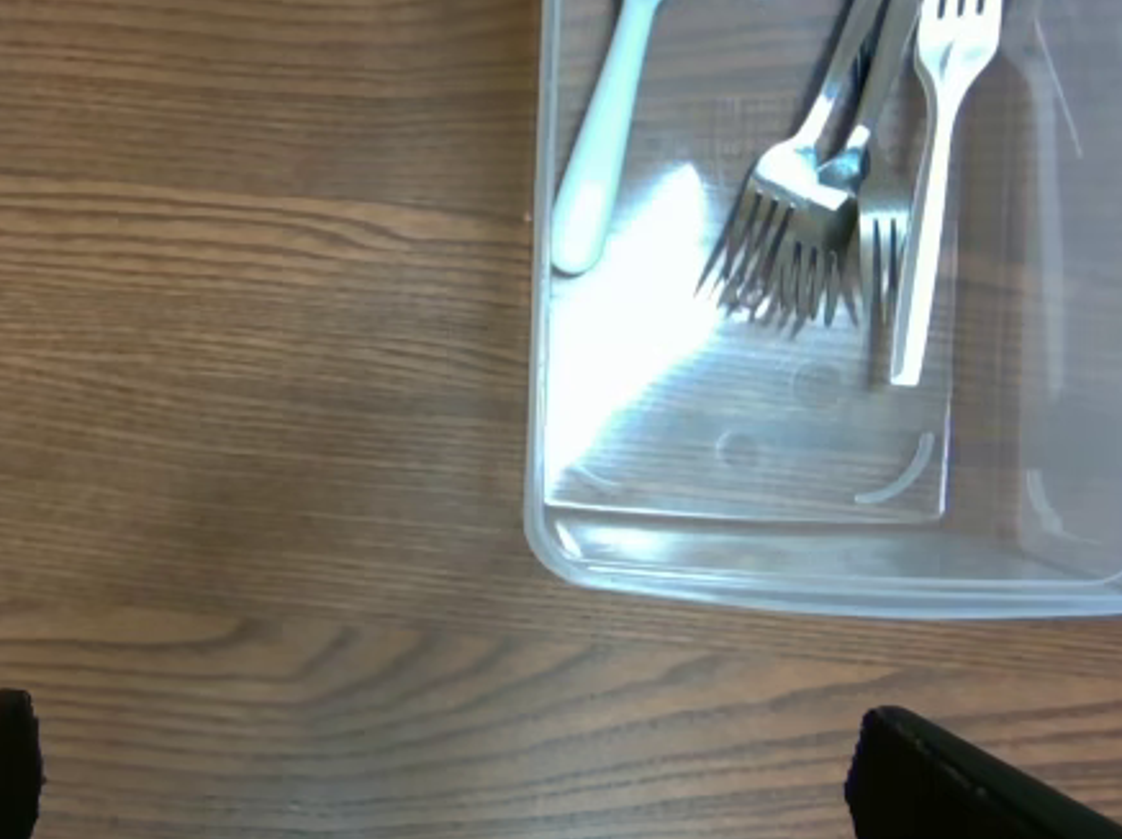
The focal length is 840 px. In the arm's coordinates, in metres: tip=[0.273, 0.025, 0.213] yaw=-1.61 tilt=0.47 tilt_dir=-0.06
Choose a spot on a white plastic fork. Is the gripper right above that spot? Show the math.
White plastic fork: at (956, 39)
Where the gripper would land: (440, 538)
Error right in the picture ≈ 0.191 m
Error up in the picture ≈ 0.191 m
Picture right, in the arm's axes = (cos(yaw), sin(yaw)) = (cos(-1.61), sin(-1.61)) = (-0.039, -0.999)
Picture up, in the arm's axes = (-sin(yaw), cos(yaw)) = (0.999, -0.039)
Move = error right · picture right + error up · picture up = 0.191 · (-0.039, -0.999) + 0.191 · (0.999, -0.039) = (0.183, -0.198) m
New position = tip + move = (0.273, 0.025) + (0.183, -0.198) = (0.456, -0.173) m
Length of the move = √(0.183² + (-0.198)²) = 0.270 m
Lined up (within 0.02 m)? 0.270 ≥ 0.02, so no
